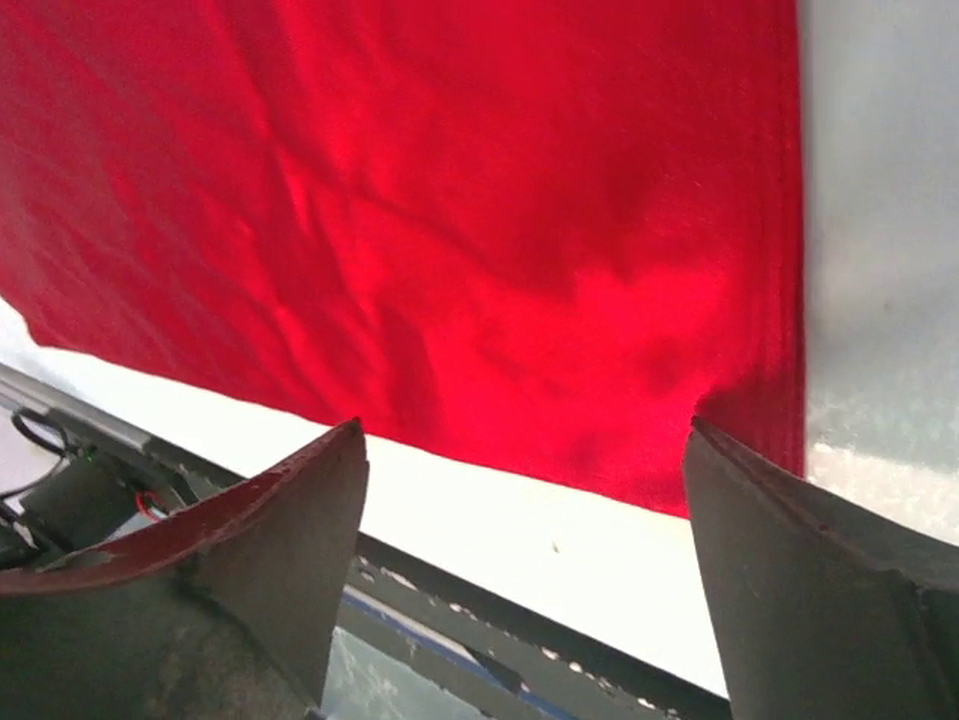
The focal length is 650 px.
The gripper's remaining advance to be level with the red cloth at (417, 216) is 48 mm.
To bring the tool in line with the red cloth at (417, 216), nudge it left.
